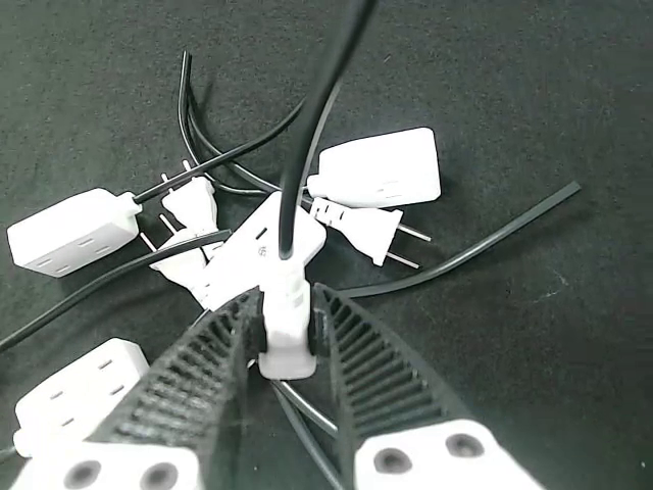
Query: For this image, is the camera closer to the held plug @ (284, 348) or not, when compared with point (442, 71)? (yes/no)
Result: Yes
Query: point (240, 49) vs point (315, 200), which is further away
Result: Point (240, 49)
Query: What's the distance between the held plug @ (284, 348) and point (315, 200)? [centimetres]
Result: 8.4 cm
Query: Point (488, 453) vs point (263, 244): is the first one nearer the camera? (yes/no)
Result: Yes
Query: Is point (310, 190) further back in the scene than point (189, 52)? (yes/no)
Result: No
Query: Give the 3D distance separating point (442, 71) and point (310, 190). [centimetres]
Result: 9.2 cm
